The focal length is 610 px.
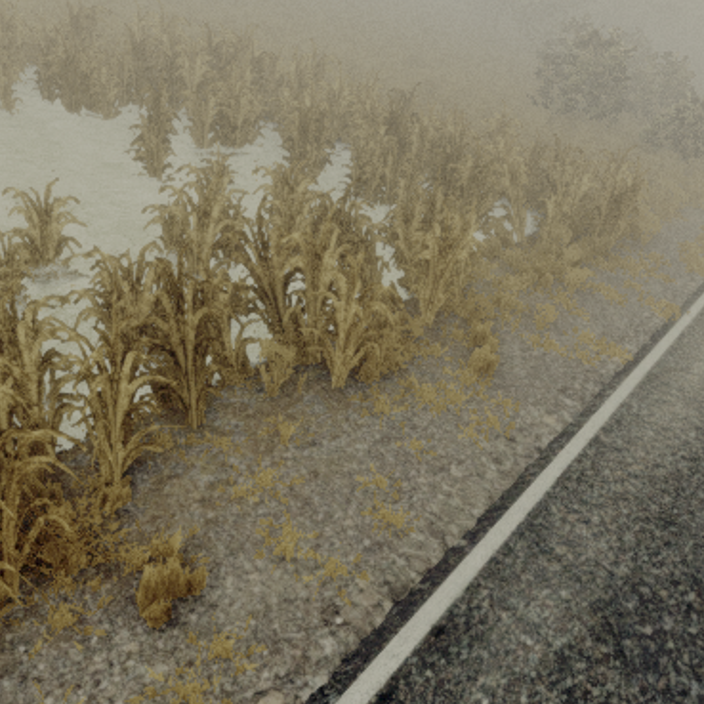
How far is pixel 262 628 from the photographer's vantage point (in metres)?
4.90

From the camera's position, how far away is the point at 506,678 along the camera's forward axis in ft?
15.2

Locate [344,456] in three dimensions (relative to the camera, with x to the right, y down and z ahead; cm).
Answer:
(-4, 109, 650)

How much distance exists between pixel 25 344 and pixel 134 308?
1.76 meters

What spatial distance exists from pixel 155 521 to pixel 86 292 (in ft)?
9.71

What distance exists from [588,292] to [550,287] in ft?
2.85

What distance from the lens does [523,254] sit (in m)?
11.3

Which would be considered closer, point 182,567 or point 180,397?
point 182,567

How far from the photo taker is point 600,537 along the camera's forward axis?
592 cm

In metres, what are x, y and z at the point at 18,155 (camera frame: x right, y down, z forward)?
(-6.45, -3.88, 12.49)

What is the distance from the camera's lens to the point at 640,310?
10.8 m

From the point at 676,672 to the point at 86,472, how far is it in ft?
17.4

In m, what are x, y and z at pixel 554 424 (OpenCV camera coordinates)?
(2.58, 0.91, 7.54)

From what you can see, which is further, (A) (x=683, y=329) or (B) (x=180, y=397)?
(A) (x=683, y=329)

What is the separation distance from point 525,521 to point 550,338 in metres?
4.09

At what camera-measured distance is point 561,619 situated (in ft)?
16.8

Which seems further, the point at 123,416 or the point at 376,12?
the point at 376,12

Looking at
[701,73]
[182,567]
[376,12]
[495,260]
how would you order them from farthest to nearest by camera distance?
[701,73]
[376,12]
[495,260]
[182,567]

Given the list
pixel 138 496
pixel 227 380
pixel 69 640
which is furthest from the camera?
pixel 227 380

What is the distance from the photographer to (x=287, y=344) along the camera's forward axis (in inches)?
297

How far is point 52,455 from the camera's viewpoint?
607cm

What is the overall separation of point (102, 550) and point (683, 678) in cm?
473
